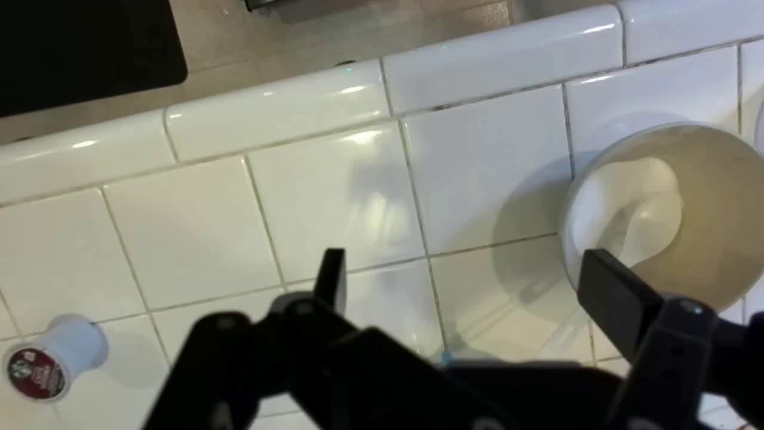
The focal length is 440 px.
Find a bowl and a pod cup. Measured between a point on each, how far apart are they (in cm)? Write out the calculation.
Bowl: at (726, 239), depth: about 27.3 cm
Pod cup: at (77, 350), depth: about 33.3 cm
Difference in the image plane: about 45.4 cm
Depth difference = 33.3 - 27.3 = 6.0 cm
Straight-line distance = sqrt(difference in the image plane^2 + depth difference^2) = sqrt(45.4^2 + 6.0^2) = 45.8 cm
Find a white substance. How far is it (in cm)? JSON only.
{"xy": [597, 197], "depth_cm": 29.5}
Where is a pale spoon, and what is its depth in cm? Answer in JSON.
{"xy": [653, 229], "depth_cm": 29.9}
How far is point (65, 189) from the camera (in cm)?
31.8
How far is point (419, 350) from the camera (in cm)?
35.1
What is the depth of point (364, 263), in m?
0.330
